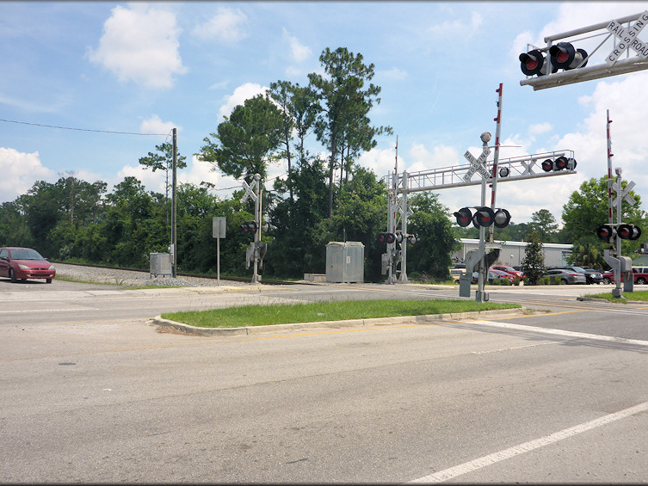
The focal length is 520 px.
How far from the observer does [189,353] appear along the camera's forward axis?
9213mm

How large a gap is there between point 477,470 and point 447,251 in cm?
4244

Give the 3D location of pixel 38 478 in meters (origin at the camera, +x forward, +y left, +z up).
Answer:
(3.99, 2.19, -1.80)

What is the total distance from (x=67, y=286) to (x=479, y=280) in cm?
1845

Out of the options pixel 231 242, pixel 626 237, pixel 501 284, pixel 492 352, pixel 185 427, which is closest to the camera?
pixel 185 427

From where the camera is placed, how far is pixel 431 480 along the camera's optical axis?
4.21 metres

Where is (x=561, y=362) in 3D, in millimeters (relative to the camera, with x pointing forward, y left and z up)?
(8975, -4048, -2038)

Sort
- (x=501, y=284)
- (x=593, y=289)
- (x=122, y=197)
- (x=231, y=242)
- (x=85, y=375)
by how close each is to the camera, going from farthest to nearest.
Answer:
(x=122, y=197)
(x=231, y=242)
(x=501, y=284)
(x=593, y=289)
(x=85, y=375)

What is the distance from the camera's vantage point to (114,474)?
4.13m

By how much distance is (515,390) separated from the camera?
23.2ft

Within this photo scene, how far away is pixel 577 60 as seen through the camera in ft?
31.6

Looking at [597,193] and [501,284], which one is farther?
[597,193]

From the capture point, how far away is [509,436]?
17.3 feet

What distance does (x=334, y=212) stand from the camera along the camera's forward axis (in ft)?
171

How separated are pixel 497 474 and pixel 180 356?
6.09 m

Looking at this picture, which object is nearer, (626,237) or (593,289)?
(626,237)

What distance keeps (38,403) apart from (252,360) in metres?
3.40

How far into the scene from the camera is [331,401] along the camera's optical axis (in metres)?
6.38

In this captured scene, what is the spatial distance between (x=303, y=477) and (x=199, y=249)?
5027 centimetres

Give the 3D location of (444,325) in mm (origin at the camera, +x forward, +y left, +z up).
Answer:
(13819, -3167, -2172)

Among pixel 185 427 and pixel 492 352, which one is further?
pixel 492 352

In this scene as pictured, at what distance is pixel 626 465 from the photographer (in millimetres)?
4414

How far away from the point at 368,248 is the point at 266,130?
1606 centimetres
